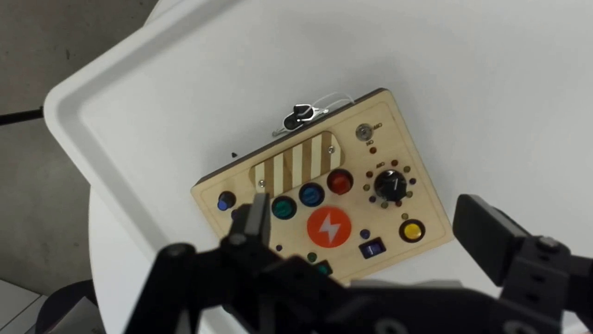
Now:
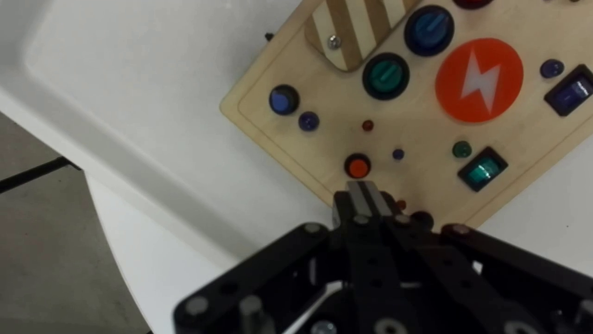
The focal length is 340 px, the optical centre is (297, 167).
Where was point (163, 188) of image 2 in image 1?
[139, 213]
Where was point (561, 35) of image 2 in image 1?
[373, 220]
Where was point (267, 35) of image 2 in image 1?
[232, 153]
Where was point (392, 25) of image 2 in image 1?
[293, 186]
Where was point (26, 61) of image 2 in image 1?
[80, 111]
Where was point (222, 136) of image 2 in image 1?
[187, 195]
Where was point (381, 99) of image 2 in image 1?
[278, 217]
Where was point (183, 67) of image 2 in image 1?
[178, 150]
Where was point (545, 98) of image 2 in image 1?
[358, 246]
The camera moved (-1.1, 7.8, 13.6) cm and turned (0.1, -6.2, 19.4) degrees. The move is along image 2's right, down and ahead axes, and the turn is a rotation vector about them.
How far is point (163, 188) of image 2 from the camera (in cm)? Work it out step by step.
Same point in image 1: (139, 213)
Lens distortion: small
Corrected for the turn = (139, 213) rotated by (-0.1, 6.2, -19.4) degrees = (204, 254)
Disparity in y = 254 - 188 = 66 px
Pixels from centre = 254 - 167 = 87 px
Depth = (focal length * move down - pixels from centre * move ahead) / disparity = (340 * 7.8 - 87 * 13.6) / 66 = (2652 - 1183.2) / 66 = 1468.8 / 66 = 22.3 cm
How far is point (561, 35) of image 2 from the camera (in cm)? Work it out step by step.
Same point in image 1: (373, 220)
Lens distortion: small
Corrected for the turn = (373, 220) rotated by (-0.1, 6.2, -19.4) degrees = (426, 187)
Disparity in y = 187 - 35 = 152 px
Pixels from centre = 187 - 167 = 20 px
Depth = (focal length * move down - pixels from centre * move ahead) / disparity = (340 * 7.8 - 20 * 13.6) / 152 = (2652 - 272) / 152 = 2380 / 152 = 15.7 cm
